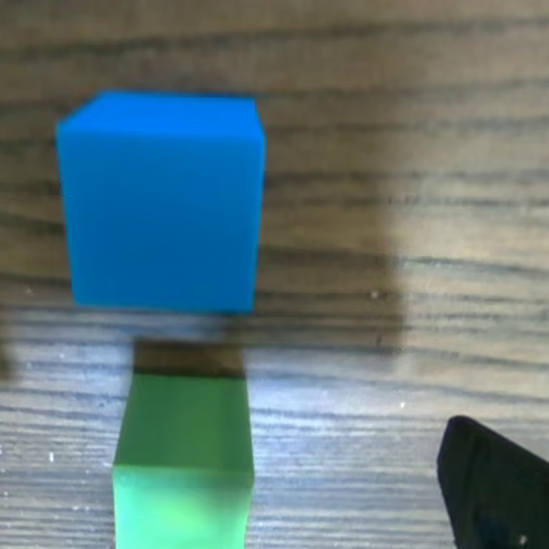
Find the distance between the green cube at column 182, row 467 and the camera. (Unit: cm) 9.2
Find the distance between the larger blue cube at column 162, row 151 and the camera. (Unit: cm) 6.4
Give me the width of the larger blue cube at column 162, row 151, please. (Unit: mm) 26
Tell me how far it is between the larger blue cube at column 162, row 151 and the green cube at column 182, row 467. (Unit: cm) 5.8
